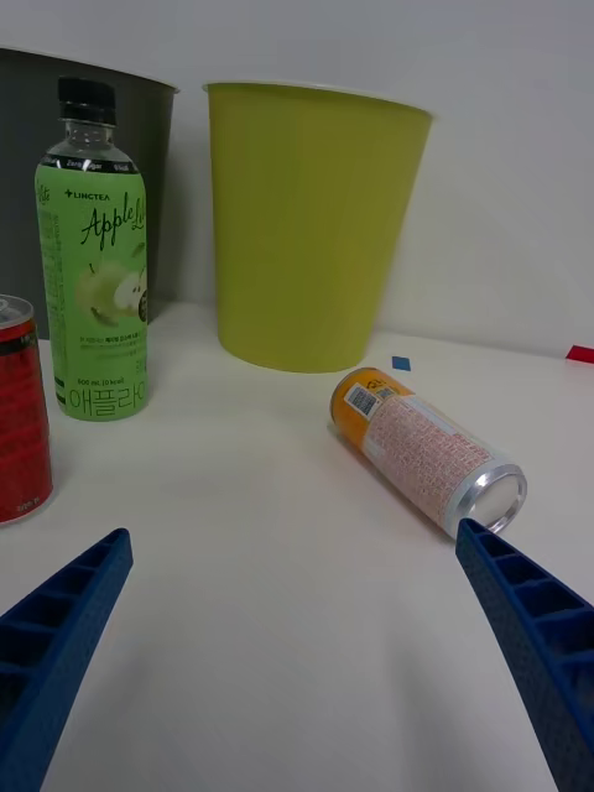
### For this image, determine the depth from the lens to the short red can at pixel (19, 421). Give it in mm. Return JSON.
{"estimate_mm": 221}

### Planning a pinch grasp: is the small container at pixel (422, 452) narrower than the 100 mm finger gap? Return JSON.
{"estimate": true}

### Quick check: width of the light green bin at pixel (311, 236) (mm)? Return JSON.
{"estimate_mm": 170}

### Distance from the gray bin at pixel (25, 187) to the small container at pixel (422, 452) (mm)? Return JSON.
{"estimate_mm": 371}

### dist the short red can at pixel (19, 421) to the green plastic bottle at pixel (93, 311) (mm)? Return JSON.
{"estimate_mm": 102}

